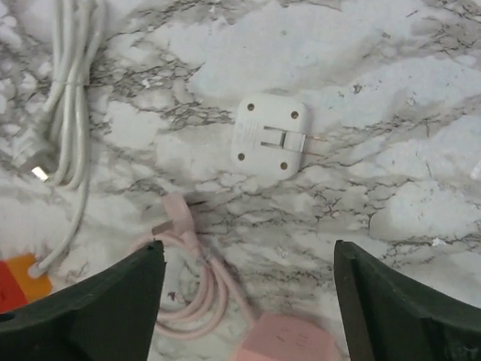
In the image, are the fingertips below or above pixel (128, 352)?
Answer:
above
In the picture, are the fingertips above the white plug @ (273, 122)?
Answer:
no
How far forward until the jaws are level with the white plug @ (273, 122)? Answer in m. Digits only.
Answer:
0.152
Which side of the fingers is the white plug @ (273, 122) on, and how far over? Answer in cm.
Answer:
1.2 right
